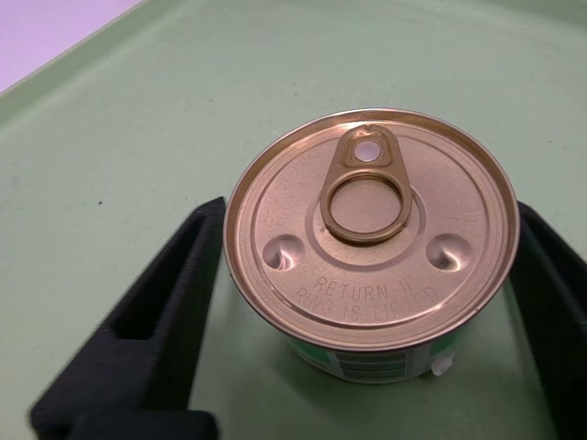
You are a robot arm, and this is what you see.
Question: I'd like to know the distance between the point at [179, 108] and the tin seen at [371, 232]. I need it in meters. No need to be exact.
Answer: 0.13

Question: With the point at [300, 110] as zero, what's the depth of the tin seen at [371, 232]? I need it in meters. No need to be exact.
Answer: -0.08

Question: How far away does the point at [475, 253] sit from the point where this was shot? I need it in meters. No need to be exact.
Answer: 0.09

